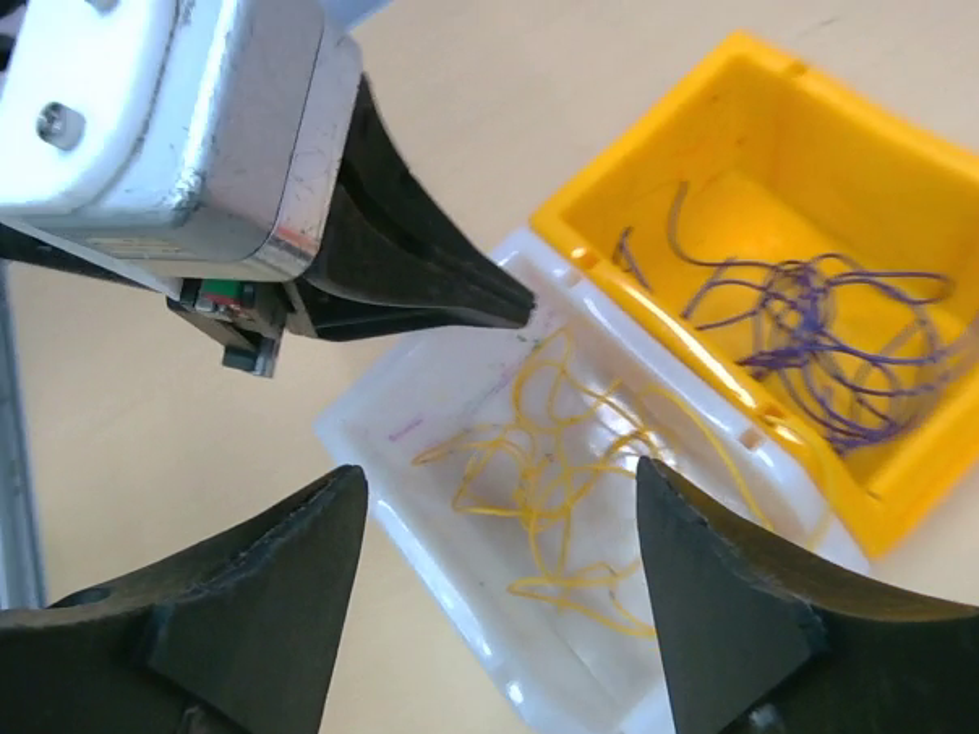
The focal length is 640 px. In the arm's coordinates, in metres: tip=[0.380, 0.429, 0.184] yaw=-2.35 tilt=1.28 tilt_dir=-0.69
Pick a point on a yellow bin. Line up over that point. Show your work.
Yellow bin: at (795, 169)
Going straight down, the gripper lands at: (606, 564)
Offset right in the picture ≈ 0.101 m
Offset up in the picture ≈ 0.160 m
Picture right, in the arm's axes = (cos(yaw), sin(yaw)) = (cos(-2.35), sin(-2.35)) = (-0.703, -0.711)
Picture up, in the arm's axes = (-sin(yaw), cos(yaw)) = (0.711, -0.703)
Move = offset right * picture right + offset up * picture up = 0.101 * (-0.703, -0.711) + 0.160 * (0.711, -0.703) = (0.043, -0.184) m
New position = tip + move = (0.380, 0.429) + (0.043, -0.184) = (0.423, 0.245) m
Distance to move = sqrt(0.043^2 + (-0.184)^2) = 0.189 m
Lined up before moving (within 0.02 m)? 0.189 >= 0.02, so no
